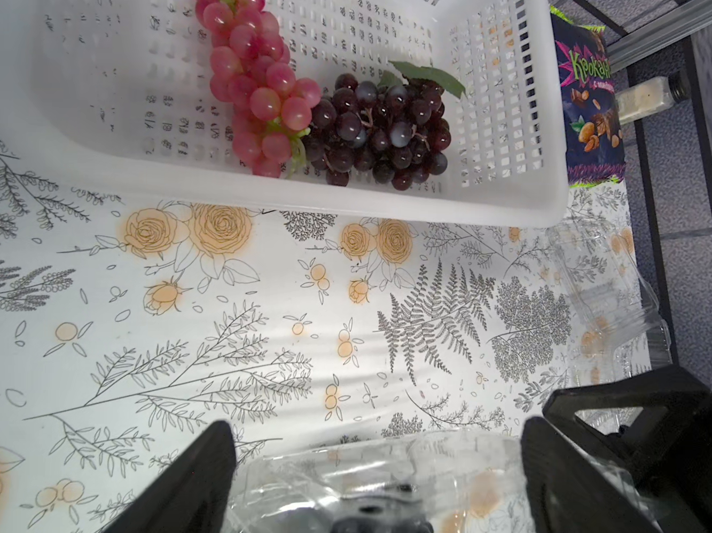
Along the gripper's forward direction, how far do the fingertips have left to the white basket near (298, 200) in millimetres?
=> 94 mm
Does the white basket appear on the left or right relative to the tool tip?
=> Left
Robot, how far up or down in your own frame do you need to shift to line up with the white basket in millimetres?
=> Up by 24 mm
